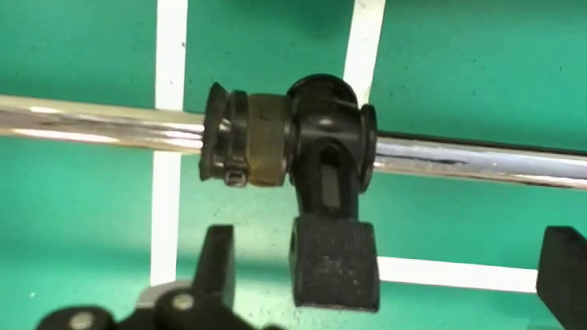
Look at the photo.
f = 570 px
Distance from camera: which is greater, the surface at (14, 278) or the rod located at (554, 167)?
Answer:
That would be the surface at (14, 278).
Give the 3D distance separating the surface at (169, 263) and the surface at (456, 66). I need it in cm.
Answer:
Looks like 18.0 cm.
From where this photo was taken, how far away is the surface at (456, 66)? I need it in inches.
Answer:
Close to 10.9 in.
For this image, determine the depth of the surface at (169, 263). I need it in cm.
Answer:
Roughly 30.6 cm.
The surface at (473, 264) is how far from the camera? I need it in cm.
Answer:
31.5 cm, roughly.
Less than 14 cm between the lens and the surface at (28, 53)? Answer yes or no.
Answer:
No.
